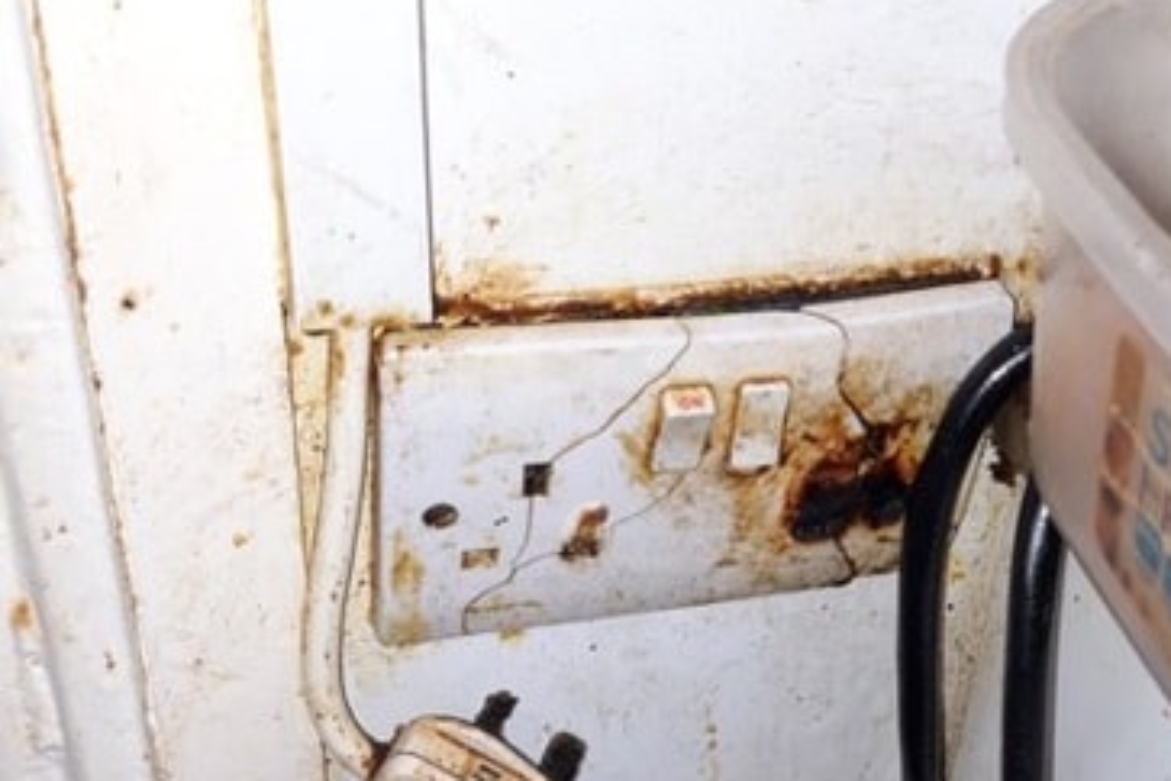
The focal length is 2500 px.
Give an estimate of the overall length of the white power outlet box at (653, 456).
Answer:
Approximately 0.145 meters.
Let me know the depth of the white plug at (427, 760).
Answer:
Approximately 0.563 meters.
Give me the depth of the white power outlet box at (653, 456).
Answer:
Approximately 0.545 meters.
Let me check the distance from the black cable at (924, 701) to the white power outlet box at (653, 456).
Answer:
Approximately 0.101 meters.
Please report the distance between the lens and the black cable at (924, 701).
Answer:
Approximately 0.604 meters.
